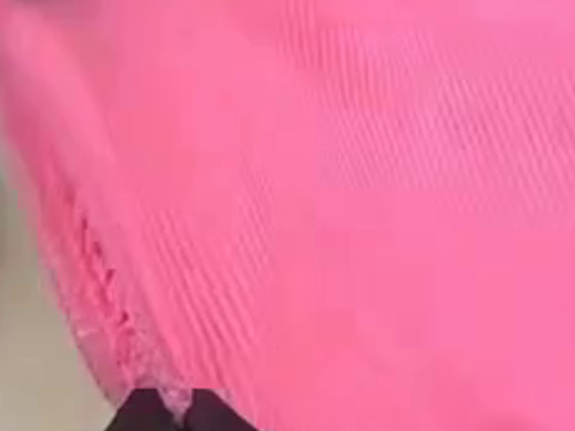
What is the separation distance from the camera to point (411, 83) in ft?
0.714

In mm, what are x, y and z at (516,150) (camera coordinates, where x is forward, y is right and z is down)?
(207, 52, -15)

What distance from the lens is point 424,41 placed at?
0.724 feet

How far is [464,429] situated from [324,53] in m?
0.101

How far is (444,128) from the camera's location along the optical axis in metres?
0.212

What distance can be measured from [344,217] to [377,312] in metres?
0.025

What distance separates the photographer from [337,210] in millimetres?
208

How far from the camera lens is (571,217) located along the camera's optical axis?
199mm

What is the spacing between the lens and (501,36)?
0.217 meters

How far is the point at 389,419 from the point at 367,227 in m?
0.047

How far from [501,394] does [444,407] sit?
0.012m

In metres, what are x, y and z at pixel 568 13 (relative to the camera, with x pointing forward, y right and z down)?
(0.215, 0.065, -0.047)

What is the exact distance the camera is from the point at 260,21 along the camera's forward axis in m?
0.227

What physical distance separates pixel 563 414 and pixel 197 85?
11.8cm

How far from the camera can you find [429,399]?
189mm

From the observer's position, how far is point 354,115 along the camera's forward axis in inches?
8.53

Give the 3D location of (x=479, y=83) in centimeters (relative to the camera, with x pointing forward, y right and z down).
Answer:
(21.4, 4.5, -3.2)
